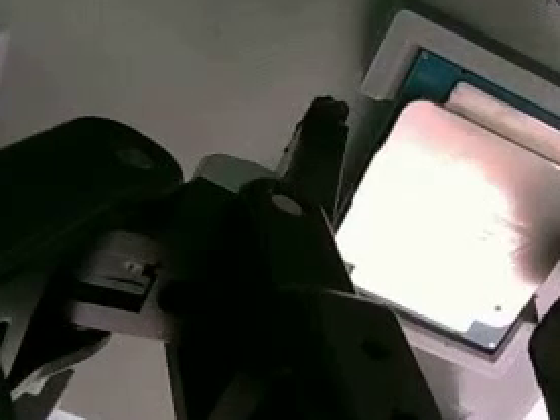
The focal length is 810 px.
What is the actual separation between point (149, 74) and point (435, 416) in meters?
0.112

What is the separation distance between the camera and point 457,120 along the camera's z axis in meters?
0.149

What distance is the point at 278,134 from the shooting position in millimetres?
173

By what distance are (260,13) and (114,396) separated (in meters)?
0.108

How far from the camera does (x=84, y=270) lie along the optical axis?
3.97 inches

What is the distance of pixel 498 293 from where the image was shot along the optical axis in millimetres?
164

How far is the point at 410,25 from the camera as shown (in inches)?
5.73

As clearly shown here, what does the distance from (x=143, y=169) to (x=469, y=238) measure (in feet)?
0.249

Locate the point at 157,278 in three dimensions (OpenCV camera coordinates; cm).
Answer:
(-1.5, 0.9, 10.5)

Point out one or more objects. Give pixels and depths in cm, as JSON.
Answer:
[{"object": "cpu", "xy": [451, 210], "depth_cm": 15.7}]

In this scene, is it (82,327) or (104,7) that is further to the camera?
(104,7)

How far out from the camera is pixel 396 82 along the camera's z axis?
0.151 meters

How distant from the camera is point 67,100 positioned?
0.582 ft

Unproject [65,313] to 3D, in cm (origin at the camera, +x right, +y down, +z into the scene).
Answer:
(-2.5, 1.3, 10.0)

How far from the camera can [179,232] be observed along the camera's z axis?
0.349 feet

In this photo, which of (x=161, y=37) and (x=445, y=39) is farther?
(x=161, y=37)

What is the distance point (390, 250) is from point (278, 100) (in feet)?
0.126

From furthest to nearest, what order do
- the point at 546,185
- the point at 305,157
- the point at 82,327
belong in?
the point at 546,185 > the point at 305,157 > the point at 82,327
